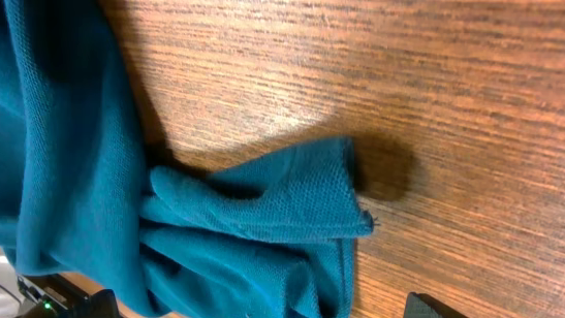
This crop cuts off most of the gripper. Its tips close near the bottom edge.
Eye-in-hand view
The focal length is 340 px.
Input: How far does the hand need to go straight ahead to be even with the blue fabric at (x=222, y=248)?
Output: The forward distance from the fingertips along the tool axis to the blue fabric at (x=222, y=248) is 48 millimetres.
Input: Which way is the blue fabric at (x=222, y=248) from the fingertips, left or right, and how far?
Output: To be in line with the blue fabric at (x=222, y=248), the fingertips should slide 20 millimetres to the left.
